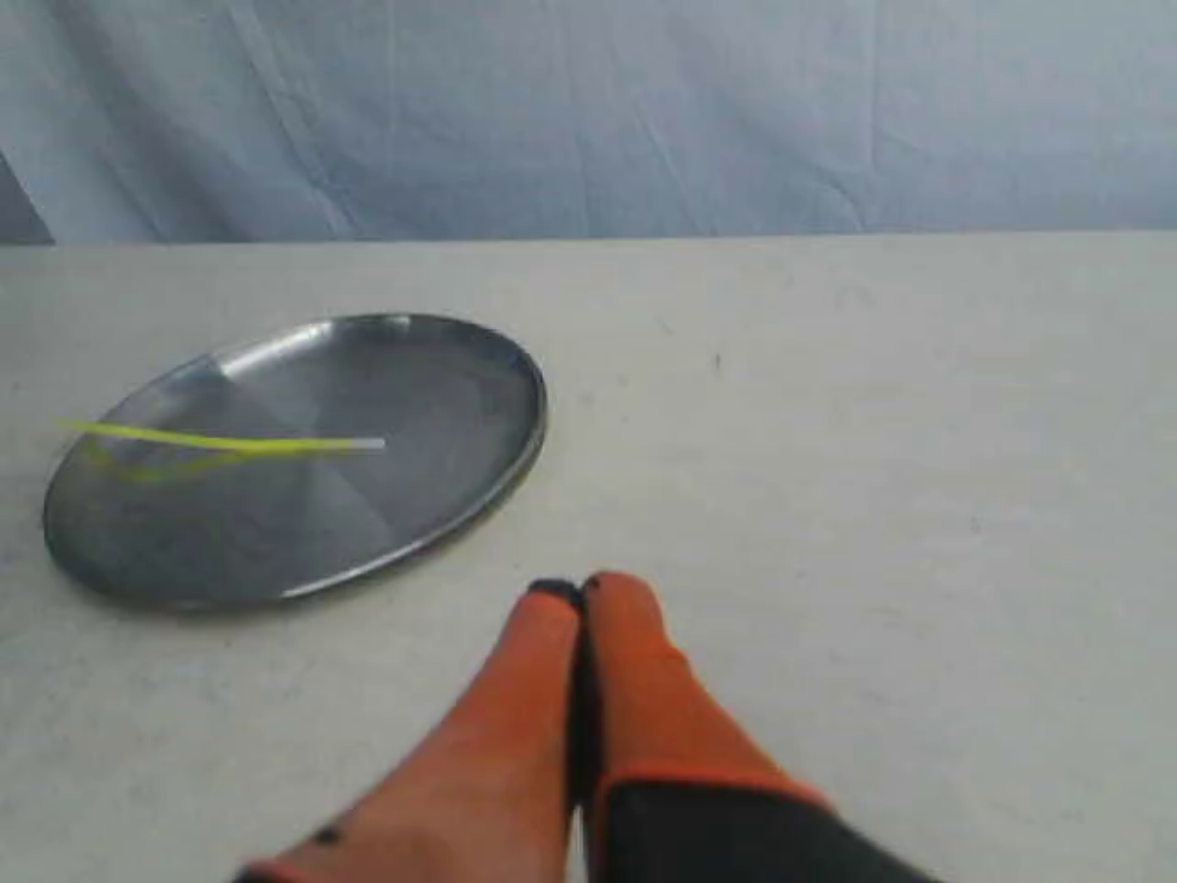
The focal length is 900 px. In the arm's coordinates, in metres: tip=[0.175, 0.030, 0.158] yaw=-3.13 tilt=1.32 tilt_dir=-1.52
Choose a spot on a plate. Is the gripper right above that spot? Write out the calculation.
Plate: pixel (462, 394)
Going straight down, the gripper lands: below the image
Gap right in the image ~ -0.096 m
Gap up in the image ~ 0.355 m
Image right, in the arm's axes = (cos(yaw), sin(yaw)) = (cos(-3.13), sin(-3.13)) = (-1.000, -0.012)
Image up, in the arm's axes = (-sin(yaw), cos(yaw)) = (0.012, -1.000)
Move = gap right * image right + gap up * image up = -0.096 * (-1.000, -0.012) + 0.355 * (0.012, -1.000) = (0.100, -0.354) m
Target = tip + move = (0.175, 0.030) + (0.100, -0.354) = (0.275, -0.324) m
Length of the move = sqrt(0.100**2 + (-0.354)**2) = 0.368 m
Lined up (within 0.02 m)? 0.368 >= 0.02, so no
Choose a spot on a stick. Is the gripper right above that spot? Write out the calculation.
Stick: pixel (223, 444)
Going straight down, the gripper lands: below the image
Gap right in the image ~ -0.228 m
Gap up in the image ~ 0.328 m
Image right, in the arm's axes = (cos(yaw), sin(yaw)) = (cos(-3.13), sin(-3.13)) = (-1.000, -0.012)
Image up, in the arm's axes = (-sin(yaw), cos(yaw)) = (0.012, -1.000)
Move = gap right * image right + gap up * image up = -0.228 * (-1.000, -0.012) + 0.328 * (0.012, -1.000) = (0.232, -0.325) m
Target = tip + move = (0.175, 0.030) + (0.232, -0.325) = (0.407, -0.295) m
Length of the move = sqrt(0.232**2 + (-0.325)**2) = 0.399 m
Lined up (within 0.02 m)? 0.399 >= 0.02, so no
